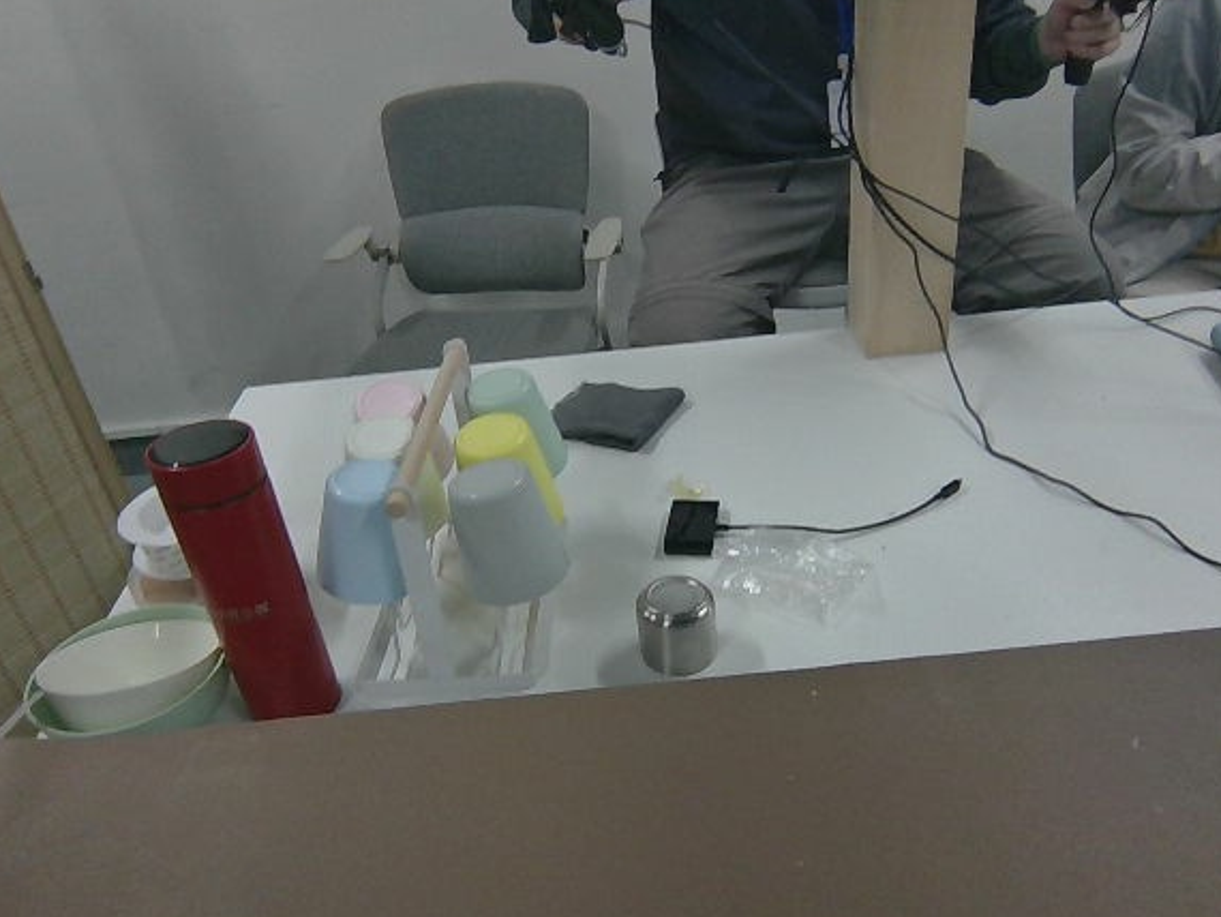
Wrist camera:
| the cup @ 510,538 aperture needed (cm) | 6 |
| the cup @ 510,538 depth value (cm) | 62 |
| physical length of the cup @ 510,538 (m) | 0.09 |
